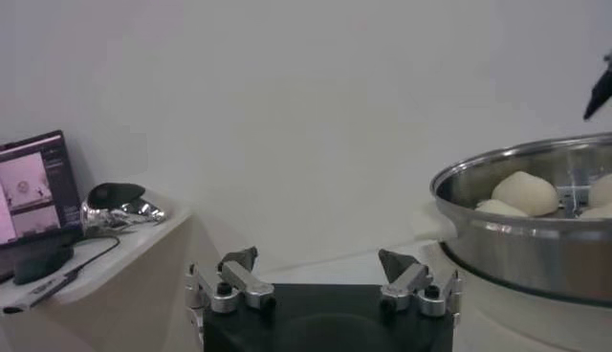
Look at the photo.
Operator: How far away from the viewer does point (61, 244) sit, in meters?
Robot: Close to 0.664 meters.
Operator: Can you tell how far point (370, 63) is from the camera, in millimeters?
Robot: Depth: 660 millimeters.
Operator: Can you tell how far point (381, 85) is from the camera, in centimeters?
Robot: The camera is 66.7 centimeters from point (381, 85).
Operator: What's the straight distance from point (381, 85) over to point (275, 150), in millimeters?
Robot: About 268 millimeters, straight-line.
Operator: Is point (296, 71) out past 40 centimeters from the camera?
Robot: yep
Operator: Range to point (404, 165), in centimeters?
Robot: 69.8 centimeters from the camera.
